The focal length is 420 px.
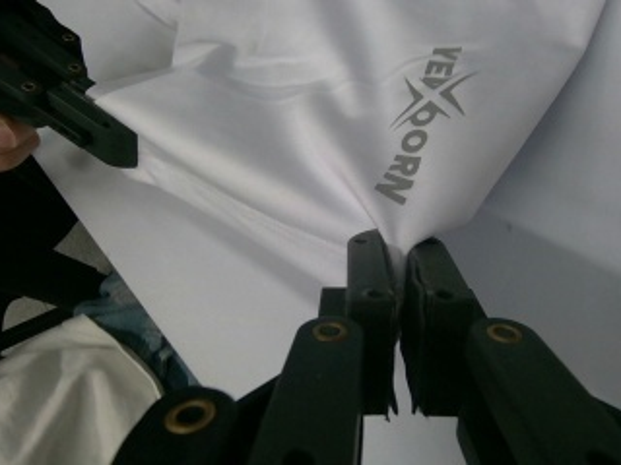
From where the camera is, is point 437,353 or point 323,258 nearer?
point 437,353

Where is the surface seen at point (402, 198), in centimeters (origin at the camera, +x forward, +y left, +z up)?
(10.6, -2.4, 0.9)

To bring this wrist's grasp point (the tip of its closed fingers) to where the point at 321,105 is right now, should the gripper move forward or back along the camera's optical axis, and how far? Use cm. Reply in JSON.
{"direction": "forward", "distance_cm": 3.4}

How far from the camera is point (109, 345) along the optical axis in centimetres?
27.7

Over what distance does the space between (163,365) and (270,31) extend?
199 millimetres

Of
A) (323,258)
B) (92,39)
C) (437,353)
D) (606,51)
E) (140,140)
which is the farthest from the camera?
(92,39)

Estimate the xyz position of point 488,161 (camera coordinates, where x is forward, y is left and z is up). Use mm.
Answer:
(104, -45, 18)

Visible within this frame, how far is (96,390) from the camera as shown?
0.876ft

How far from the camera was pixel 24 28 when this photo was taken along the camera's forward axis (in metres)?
0.205

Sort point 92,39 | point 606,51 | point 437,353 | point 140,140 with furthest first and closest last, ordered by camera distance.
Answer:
point 92,39
point 140,140
point 606,51
point 437,353

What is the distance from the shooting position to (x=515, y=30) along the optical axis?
0.126 meters

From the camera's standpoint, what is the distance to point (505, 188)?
132mm

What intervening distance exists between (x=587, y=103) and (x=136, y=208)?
0.774ft

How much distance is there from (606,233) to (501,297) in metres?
0.034

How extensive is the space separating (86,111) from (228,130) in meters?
0.071

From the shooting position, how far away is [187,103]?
17.8 centimetres

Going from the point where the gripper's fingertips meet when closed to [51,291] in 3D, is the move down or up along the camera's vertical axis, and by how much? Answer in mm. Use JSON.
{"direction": "down", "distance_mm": 66}

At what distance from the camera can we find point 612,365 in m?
0.104

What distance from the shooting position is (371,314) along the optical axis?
0.076 m

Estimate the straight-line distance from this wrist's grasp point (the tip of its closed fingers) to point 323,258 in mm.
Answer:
55

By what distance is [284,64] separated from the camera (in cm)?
18.1

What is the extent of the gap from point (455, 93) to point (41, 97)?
17.5 centimetres

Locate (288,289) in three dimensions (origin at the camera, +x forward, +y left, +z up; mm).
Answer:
(177, 9, -24)

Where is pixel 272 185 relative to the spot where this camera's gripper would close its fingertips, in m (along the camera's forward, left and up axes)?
(0.027, 0.031, 0.024)

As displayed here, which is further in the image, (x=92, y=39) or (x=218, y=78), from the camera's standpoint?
(x=92, y=39)

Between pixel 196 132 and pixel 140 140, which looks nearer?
pixel 196 132

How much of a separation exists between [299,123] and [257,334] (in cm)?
9.0
